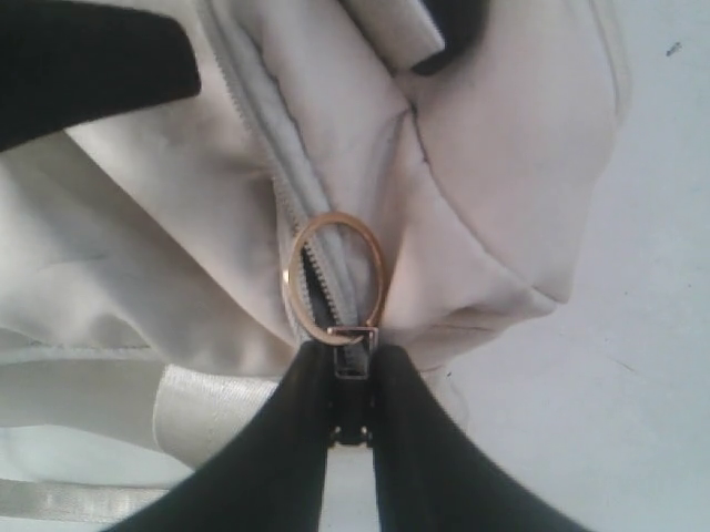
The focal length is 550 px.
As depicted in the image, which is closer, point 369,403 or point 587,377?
point 369,403

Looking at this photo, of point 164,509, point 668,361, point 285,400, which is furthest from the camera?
point 668,361

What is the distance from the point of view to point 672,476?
0.255m

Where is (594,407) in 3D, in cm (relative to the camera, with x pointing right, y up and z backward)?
(11.4, -7.8, -26.1)

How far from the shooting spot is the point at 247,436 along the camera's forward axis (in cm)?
8.0

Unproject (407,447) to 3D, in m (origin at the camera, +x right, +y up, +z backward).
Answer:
(0.008, -0.029, -0.079)

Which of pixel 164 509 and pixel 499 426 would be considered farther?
pixel 499 426

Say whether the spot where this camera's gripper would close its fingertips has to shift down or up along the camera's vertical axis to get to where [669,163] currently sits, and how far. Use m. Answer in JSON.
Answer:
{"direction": "up", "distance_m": 0.068}

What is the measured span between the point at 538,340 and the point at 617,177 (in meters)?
0.085

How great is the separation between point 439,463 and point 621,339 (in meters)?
0.216

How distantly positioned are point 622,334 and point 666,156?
0.273 feet

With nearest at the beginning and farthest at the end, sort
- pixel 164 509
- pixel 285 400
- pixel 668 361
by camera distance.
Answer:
pixel 164 509, pixel 285 400, pixel 668 361

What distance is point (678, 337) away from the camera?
25.2 cm

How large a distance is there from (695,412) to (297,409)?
0.238m

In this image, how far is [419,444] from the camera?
7.9 cm

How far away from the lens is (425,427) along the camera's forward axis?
3.31 inches

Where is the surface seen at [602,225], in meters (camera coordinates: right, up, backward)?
(0.116, 0.008, -0.257)

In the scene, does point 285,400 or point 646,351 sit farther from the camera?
point 646,351

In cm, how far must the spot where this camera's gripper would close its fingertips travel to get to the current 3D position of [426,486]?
5.3

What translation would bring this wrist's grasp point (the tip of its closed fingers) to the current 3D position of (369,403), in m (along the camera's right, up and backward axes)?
(0.004, 0.000, 0.011)

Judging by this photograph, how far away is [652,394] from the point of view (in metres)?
0.255

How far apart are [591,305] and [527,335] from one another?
0.107 feet

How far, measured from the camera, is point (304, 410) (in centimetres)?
8.7

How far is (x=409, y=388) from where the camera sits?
0.314 ft

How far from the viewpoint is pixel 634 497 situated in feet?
0.851

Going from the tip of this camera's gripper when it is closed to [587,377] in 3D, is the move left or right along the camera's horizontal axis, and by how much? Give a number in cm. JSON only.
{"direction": "right", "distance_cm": 11.1}
